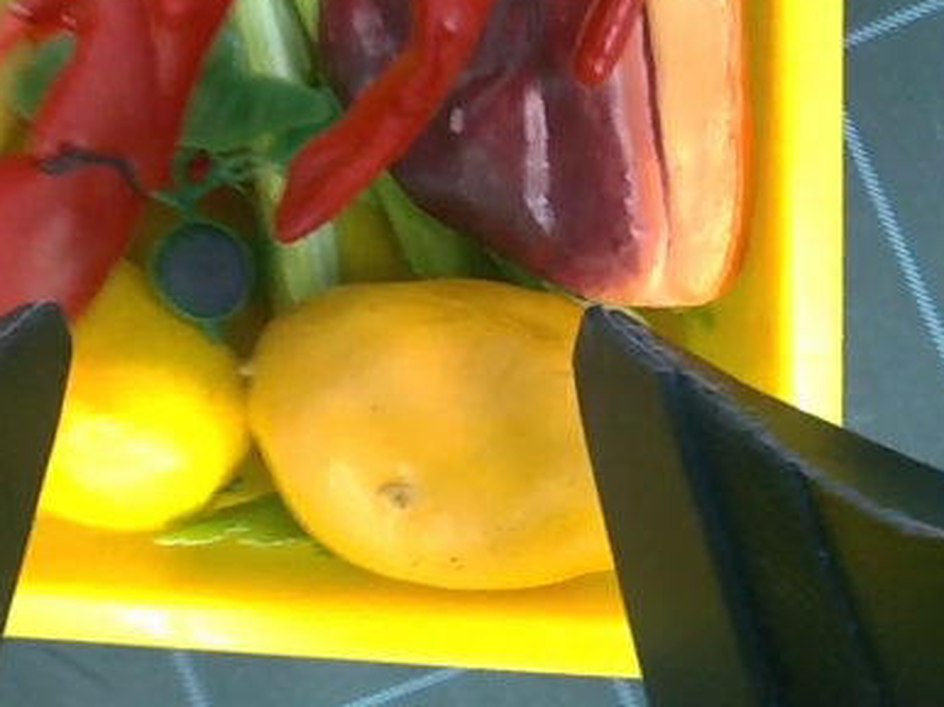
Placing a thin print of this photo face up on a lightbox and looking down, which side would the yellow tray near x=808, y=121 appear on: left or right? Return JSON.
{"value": "right"}
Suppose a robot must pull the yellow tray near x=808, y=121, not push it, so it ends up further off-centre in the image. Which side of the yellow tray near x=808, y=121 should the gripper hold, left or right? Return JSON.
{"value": "right"}
